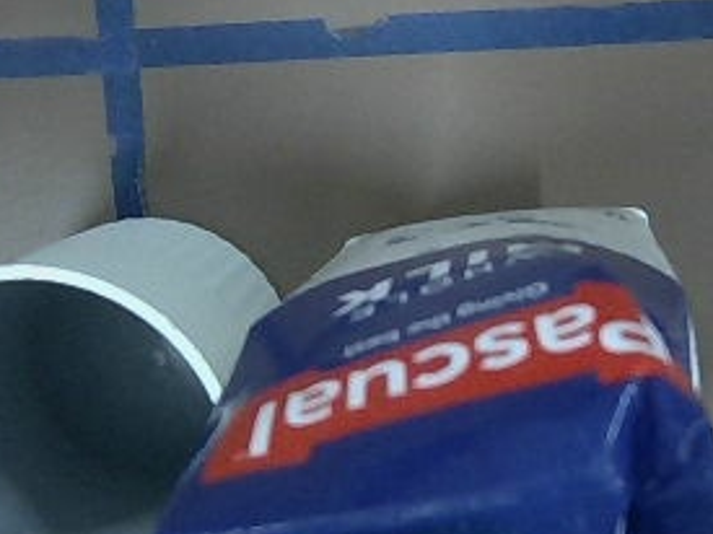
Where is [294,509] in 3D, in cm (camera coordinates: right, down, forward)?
(-0.7, 2.6, 12.7)

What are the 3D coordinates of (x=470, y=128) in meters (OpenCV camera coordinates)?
(0.030, -0.036, 0.317)

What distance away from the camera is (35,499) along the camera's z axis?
30.7 centimetres

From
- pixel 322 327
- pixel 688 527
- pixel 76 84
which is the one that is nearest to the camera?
pixel 688 527

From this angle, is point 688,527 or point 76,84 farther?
point 76,84

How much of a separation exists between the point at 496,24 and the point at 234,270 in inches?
3.60

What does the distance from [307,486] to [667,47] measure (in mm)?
213

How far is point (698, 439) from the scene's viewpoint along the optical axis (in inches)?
5.18

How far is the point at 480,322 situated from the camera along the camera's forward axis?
151mm

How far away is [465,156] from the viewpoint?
1.046ft

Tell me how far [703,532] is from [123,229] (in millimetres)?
206

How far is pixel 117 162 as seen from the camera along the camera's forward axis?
32.8 cm

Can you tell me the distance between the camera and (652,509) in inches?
5.16

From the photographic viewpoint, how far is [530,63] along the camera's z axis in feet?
1.027

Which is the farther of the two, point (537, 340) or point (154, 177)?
point (154, 177)

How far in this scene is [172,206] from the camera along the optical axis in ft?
1.080

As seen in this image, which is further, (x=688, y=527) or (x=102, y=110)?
(x=102, y=110)

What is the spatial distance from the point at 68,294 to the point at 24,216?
0.079 ft

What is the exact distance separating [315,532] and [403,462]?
1.3 cm

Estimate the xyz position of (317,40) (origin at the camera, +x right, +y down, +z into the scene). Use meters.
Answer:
(-0.010, -0.058, 0.318)

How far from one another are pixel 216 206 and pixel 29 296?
55 millimetres

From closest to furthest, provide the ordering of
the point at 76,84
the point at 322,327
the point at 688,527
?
the point at 688,527
the point at 322,327
the point at 76,84

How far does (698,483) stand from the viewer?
0.426 ft
